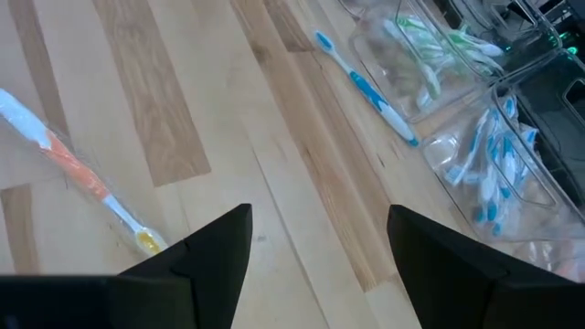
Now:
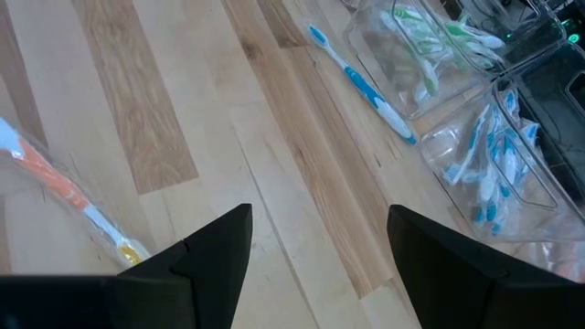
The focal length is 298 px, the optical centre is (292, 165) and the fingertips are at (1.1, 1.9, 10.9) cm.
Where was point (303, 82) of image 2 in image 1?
[310, 85]
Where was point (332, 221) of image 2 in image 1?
[337, 217]
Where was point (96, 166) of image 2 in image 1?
[115, 158]
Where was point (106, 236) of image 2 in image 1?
[125, 224]
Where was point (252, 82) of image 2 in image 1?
[262, 84]
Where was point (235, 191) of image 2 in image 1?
[246, 186]
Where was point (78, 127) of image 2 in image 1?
[98, 121]
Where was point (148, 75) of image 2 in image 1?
[164, 74]
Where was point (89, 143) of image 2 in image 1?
[109, 137]
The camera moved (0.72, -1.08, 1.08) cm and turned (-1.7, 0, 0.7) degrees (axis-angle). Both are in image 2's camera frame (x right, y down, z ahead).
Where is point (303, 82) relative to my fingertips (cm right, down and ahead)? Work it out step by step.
Same point in image 1: (310, 85)
Lens distortion: small
Corrected for the turn = (310, 85) rotated by (1.7, 0, -0.7) degrees = (309, 75)
Parallax in y = 75 - 82 = -7 px, too small to triangulate
Depth ~ 32.0 cm
Right of the camera = (x - centre x) * depth / focal length = (303 - 292) * 32.0 / 298 = 1.2 cm
Down from the camera = (y - centre y) * depth / focal length = (82 - 165) * 32.0 / 298 = -8.9 cm
Offset = (right, down, depth) - fingertips = (1.2, -8.9, 32.0) - (1.1, 1.9, 10.9) = (0.1, -10.8, 21.1) cm
If I closed now, would that point be between the fingertips? no
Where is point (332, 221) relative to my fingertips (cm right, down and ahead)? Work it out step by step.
Same point in image 1: (337, 217)
Lens distortion: small
Corrected for the turn = (337, 217) rotated by (1.7, 0, -0.7) degrees = (337, 207)
Parallax in y = 207 - 221 = -14 px
Pixels from centre = 207 - 165 = 42 px
Depth = (focal length * move down - pixels from centre * move ahead) / parallax = (298 * (-1.08) - 42 * 1.08) / (-14) = (-321.84 - 45.36) / (-14) = -367.2 / (-14) = 26.2 cm
Right of the camera = (x - centre x) * depth / focal length = (332 - 292) * 26.2 / 298 = 3.5 cm
Down from the camera = (y - centre y) * depth / focal length = (221 - 165) * 26.2 / 298 = 4.9 cm
Offset = (right, down, depth) - fingertips = (3.5, 4.9, 26.2) - (1.1, 1.9, 10.9) = (2.4, 3.0, 15.3) cm
If I closed now, would that point be between the fingertips? no
